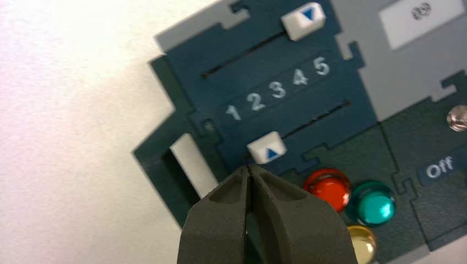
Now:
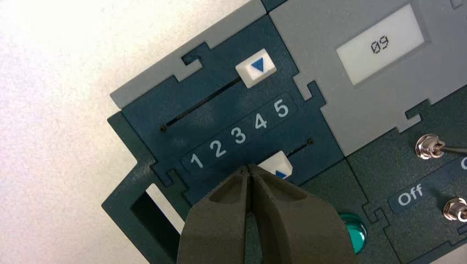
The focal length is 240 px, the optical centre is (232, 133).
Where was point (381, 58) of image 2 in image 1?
[421, 24]
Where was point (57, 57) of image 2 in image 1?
[89, 16]
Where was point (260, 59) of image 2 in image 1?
[310, 7]
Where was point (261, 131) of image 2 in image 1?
[300, 87]
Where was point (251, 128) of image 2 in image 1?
[291, 83]
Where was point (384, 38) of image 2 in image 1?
[425, 4]
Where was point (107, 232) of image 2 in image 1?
[119, 202]
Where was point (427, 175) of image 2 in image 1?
[457, 148]
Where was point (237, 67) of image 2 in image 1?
[284, 19]
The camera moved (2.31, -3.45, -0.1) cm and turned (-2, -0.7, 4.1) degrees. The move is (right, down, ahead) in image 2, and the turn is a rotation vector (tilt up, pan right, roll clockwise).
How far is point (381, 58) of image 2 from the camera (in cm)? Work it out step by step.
In image 1: (421, 24)
Lens distortion: small
Corrected for the turn = (421, 24) rotated by (2, 0.7, -4.1) degrees = (420, -1)
Shift in y = -1 - 58 = -59 px
Pixels from centre = -1 - 133 = -134 px
Depth = (focal length * move down - pixels from centre * move ahead) / shift = (240 * (-3.45) - (-134) * (-0.1)) / (-59) = (-828 - 13.4) / (-59) = -841.4 / (-59) = 14.3 cm
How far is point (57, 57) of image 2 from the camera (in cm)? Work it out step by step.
In image 1: (89, 16)
Lens distortion: small
Corrected for the turn = (89, 16) rotated by (2, 0.7, -4.1) degrees = (82, 17)
Shift in y = 17 - 57 = -40 px
Pixels from centre = 17 - 133 = -116 px
Depth = (focal length * move down - pixels from centre * move ahead) / shift = (240 * (-3.45) - (-116) * (-0.1)) / (-40) = (-828 - 11.6) / (-40) = -839.6 / (-40) = 21.0 cm
